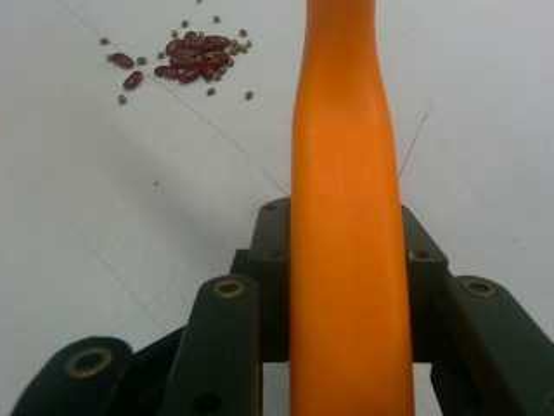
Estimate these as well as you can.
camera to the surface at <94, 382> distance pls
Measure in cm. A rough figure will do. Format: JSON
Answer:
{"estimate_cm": 5}
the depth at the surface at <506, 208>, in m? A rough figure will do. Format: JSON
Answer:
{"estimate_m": 0.20}
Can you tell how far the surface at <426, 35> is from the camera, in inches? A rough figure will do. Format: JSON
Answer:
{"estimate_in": 10}
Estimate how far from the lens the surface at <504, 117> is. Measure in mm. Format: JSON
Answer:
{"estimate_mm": 228}
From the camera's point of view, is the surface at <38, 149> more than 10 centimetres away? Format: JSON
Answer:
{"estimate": true}
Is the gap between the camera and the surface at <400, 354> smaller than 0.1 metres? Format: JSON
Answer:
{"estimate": true}
